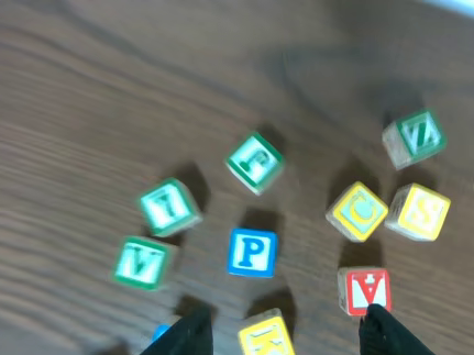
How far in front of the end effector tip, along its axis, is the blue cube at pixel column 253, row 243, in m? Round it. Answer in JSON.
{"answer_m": 0.13}

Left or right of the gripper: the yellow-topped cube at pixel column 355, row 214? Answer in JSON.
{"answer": "right"}

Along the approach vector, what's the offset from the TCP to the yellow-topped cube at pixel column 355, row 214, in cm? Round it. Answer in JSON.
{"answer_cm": 14}

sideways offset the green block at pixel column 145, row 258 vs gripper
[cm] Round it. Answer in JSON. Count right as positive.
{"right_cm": -9}

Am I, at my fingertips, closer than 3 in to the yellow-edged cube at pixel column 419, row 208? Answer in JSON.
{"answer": false}

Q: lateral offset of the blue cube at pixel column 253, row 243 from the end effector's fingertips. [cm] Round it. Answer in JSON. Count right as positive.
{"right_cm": -2}

